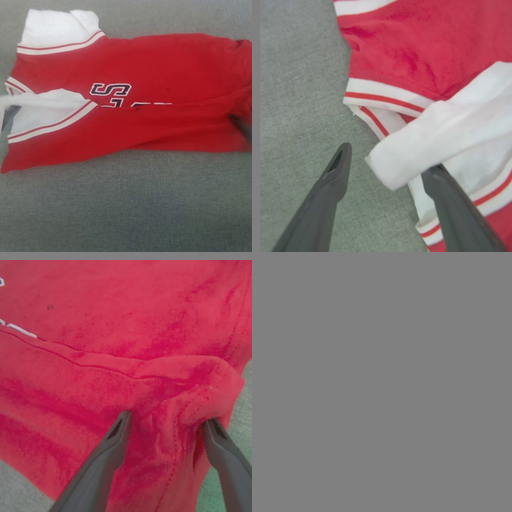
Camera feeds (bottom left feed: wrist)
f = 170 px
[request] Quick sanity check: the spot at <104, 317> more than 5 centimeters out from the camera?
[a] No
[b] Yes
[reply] [b] Yes
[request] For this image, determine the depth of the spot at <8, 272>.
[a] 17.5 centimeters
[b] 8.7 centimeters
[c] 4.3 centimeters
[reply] [a] 17.5 centimeters
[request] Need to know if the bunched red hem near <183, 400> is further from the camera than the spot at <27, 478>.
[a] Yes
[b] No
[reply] [b] No
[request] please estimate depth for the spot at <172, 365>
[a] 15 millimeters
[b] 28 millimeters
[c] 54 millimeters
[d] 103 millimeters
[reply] [d] 103 millimeters
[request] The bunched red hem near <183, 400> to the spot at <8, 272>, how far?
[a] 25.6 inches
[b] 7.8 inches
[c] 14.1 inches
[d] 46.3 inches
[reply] [b] 7.8 inches
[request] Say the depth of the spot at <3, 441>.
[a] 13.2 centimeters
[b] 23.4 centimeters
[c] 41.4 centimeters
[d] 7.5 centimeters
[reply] [a] 13.2 centimeters
